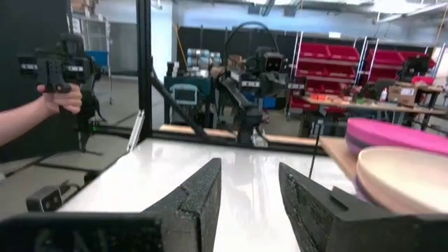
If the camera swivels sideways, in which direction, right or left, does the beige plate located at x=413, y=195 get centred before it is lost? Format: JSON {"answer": "right"}
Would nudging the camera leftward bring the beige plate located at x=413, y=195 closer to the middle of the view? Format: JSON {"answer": "no"}
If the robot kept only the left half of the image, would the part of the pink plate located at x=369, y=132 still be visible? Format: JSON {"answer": "no"}
